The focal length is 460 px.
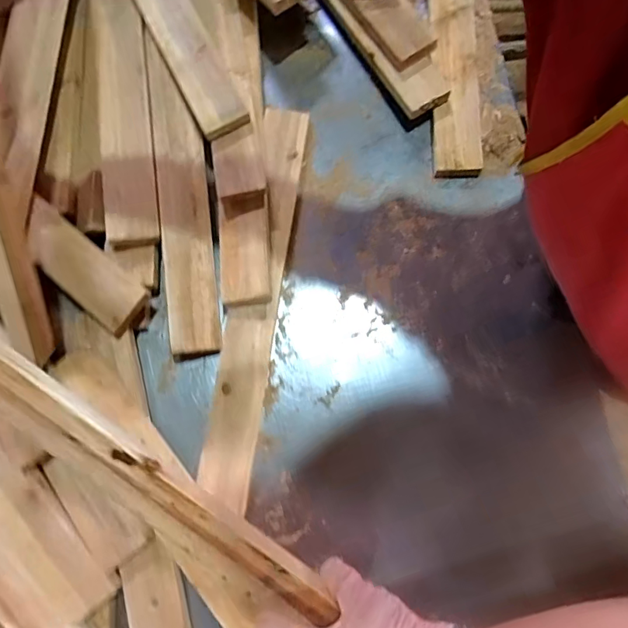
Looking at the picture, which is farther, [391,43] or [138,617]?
[391,43]

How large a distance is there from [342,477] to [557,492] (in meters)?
0.256

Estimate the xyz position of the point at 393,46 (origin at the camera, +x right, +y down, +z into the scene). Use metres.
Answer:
(0.107, -0.358, 0.622)

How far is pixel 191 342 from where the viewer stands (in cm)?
55.1

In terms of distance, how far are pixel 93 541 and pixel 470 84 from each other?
724 mm

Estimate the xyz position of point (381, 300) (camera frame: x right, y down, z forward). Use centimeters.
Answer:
(8.6, -1.7, 59.3)

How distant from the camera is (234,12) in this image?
64.0cm

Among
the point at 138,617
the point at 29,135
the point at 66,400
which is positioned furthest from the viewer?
the point at 29,135

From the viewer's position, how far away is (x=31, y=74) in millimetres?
588

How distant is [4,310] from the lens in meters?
0.498

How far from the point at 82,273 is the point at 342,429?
365 mm

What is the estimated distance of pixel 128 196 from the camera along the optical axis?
1.868 feet

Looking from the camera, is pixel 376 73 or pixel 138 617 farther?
pixel 376 73

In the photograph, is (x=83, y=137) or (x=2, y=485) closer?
(x=2, y=485)

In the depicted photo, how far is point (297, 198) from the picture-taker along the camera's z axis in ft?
2.017

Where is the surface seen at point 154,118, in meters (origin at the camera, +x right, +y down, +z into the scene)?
(-0.207, -0.254, 0.604)

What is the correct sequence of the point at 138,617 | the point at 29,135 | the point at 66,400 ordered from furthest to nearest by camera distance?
the point at 29,135 > the point at 138,617 > the point at 66,400

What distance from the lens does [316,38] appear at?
0.681 m

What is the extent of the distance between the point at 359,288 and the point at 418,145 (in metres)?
0.227

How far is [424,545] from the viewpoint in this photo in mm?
547

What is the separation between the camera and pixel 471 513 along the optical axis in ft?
1.844

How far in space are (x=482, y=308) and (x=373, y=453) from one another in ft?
0.748

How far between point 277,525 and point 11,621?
0.960 feet
